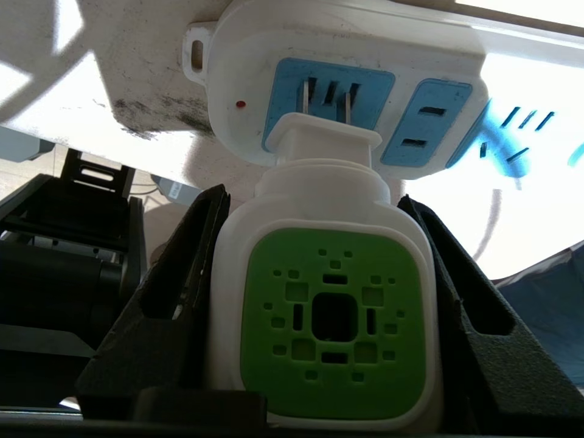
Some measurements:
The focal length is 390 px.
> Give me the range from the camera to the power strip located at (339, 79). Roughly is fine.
~4 inches.
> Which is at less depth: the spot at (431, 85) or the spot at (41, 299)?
The spot at (431, 85).
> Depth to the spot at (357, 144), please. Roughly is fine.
~4 inches.
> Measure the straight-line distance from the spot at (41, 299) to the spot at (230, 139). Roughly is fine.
~12 inches.
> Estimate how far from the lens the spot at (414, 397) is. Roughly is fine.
~3 inches.
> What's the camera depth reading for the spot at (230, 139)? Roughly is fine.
~5 inches.
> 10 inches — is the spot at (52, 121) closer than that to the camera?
Yes.
